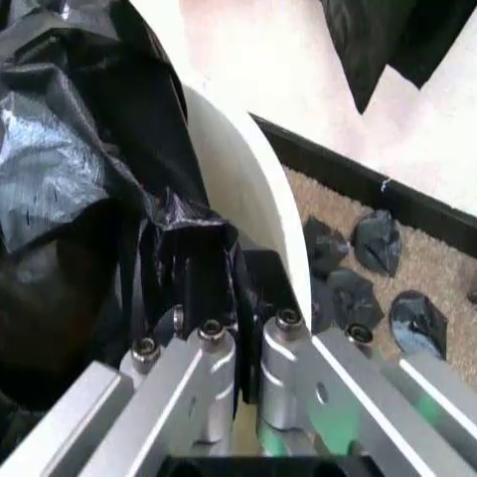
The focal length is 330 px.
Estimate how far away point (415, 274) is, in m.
0.437
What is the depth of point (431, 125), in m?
0.343
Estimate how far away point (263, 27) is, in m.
0.378
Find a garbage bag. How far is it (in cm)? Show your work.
Location: (418, 325)
Endpoints: (391, 324), (446, 324)
Span in pixels = 446 − 391 = 55 px
Physical span ≈ 6.7 cm
Distance from the camera = focal length × physical span / span in pixels = 330 × 6.7 / 55 = 40.2 cm
